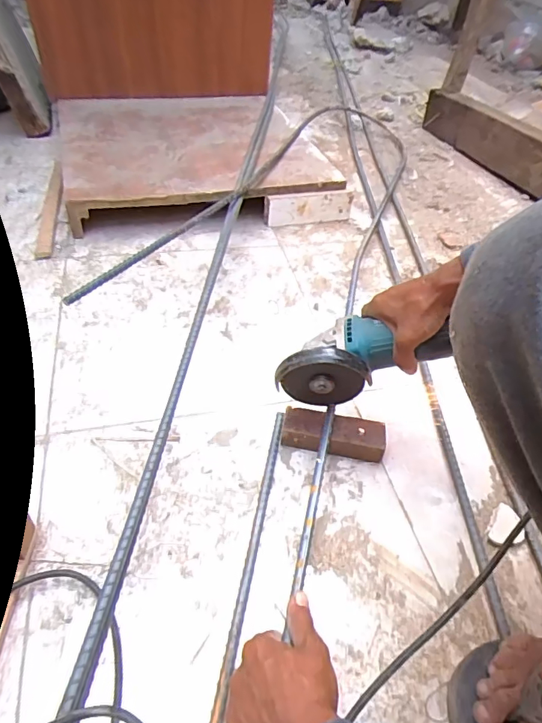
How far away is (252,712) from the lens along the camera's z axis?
13.38 inches

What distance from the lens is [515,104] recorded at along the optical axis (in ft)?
6.004

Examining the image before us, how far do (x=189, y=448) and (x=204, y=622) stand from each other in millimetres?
201

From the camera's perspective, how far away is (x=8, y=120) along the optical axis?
1.255m

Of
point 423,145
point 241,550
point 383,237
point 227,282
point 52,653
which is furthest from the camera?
point 423,145

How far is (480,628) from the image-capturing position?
0.463m

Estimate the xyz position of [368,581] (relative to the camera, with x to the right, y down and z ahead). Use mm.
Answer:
(100, 226, 487)

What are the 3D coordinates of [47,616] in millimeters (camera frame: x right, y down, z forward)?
(-208, 238, 444)

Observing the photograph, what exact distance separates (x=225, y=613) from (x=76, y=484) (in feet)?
0.746

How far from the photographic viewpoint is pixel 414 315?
49.4cm

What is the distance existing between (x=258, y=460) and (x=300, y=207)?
60.0cm

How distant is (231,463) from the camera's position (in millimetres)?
574

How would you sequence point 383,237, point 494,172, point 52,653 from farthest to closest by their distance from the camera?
point 494,172 → point 383,237 → point 52,653

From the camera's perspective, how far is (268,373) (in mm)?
701

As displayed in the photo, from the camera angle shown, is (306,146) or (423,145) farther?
(423,145)

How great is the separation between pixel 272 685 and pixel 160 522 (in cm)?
23.0

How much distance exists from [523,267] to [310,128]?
139.0cm

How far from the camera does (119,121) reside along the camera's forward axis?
115.2 centimetres

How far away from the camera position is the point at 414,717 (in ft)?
1.339

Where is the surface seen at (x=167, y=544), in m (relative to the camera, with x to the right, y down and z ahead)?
(-0.109, 0.192, 0.501)

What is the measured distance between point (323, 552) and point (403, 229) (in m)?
0.762

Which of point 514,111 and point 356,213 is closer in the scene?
point 356,213

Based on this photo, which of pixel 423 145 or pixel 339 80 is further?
pixel 339 80
